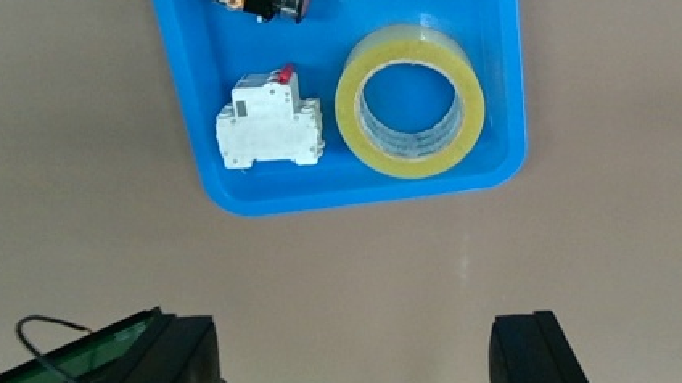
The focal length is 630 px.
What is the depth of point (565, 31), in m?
0.494
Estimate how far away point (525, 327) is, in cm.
15.2
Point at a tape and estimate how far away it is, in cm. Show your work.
Location: (398, 153)
Opposite edges: (409, 24), (409, 177)
Size in the image = 177 - 24 = 153 px
Real size: about 11.7 cm
Depth = focal length * real size / size in the image = 630 * 11.7 / 153 = 48.2 cm
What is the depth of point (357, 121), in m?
0.469
